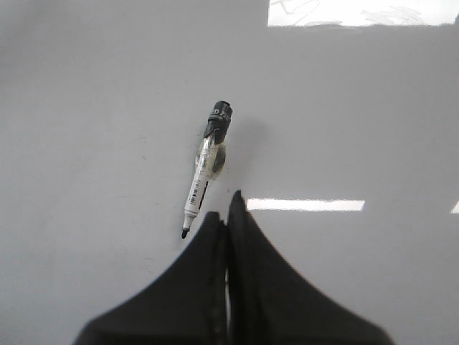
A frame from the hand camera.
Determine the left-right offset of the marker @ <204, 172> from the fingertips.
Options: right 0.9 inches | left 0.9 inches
left 0.9 inches

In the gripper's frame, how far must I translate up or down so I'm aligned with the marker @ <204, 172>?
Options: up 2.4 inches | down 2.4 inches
down 2.4 inches

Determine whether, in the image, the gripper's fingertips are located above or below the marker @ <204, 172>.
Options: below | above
below

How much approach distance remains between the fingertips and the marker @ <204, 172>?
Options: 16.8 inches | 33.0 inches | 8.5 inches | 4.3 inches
8.5 inches

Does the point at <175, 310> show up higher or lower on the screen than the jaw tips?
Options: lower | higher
lower

